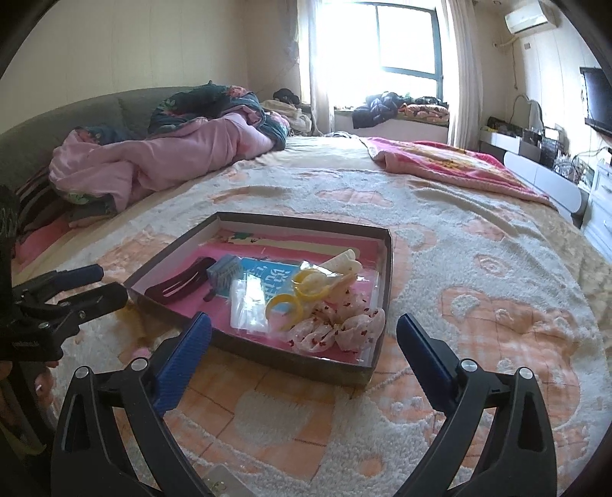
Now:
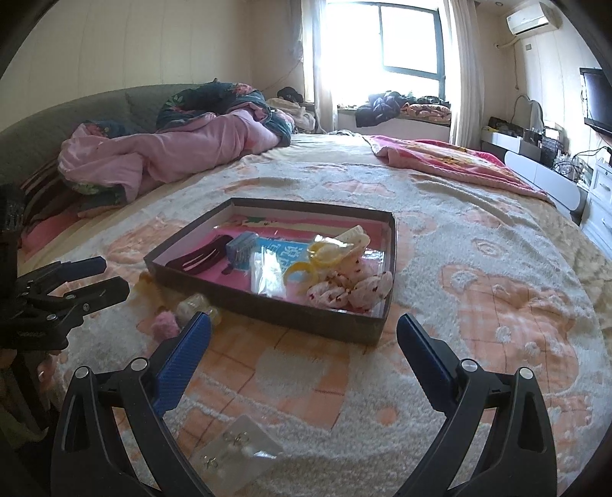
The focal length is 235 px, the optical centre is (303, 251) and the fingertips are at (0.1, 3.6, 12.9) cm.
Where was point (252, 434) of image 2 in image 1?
[229, 483]
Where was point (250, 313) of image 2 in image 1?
[231, 349]
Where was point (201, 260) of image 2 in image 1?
[182, 286]
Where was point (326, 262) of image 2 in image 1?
[312, 295]
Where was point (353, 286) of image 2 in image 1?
[342, 323]
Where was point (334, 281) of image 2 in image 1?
[320, 317]
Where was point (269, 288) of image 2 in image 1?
[250, 322]
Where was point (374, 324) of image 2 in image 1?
[362, 372]
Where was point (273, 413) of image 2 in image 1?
[251, 461]
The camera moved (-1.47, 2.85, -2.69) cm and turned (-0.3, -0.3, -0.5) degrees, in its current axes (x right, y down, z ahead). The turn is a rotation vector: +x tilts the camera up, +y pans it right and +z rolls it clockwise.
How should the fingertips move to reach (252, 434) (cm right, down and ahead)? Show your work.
Match in image 1: (229, 483)
Lens distortion: too large to triangulate
Estimated depth ≈ 11.2 cm
Right of the camera ≈ -3.2 cm
Down from the camera ≈ 11.6 cm
From the fingertips = (right, down, depth) - fingertips = (-3.2, 11.6, 11.2) - (0.1, 3.6, 12.9) = (-3.3, 8.0, -1.7) cm
Would the fingertips close on that exact spot? no
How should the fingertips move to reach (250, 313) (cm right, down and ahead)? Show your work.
Match in image 1: (231, 349)
Lens distortion: too large to triangulate
Estimated depth ≈ 22.2 cm
Right of the camera ≈ -5.2 cm
Down from the camera ≈ 6.2 cm
From the fingertips = (right, down, depth) - fingertips = (-5.2, 6.2, 22.2) - (0.1, 3.6, 12.9) = (-5.3, 2.6, 9.3) cm
Would the fingertips close on that exact spot? no
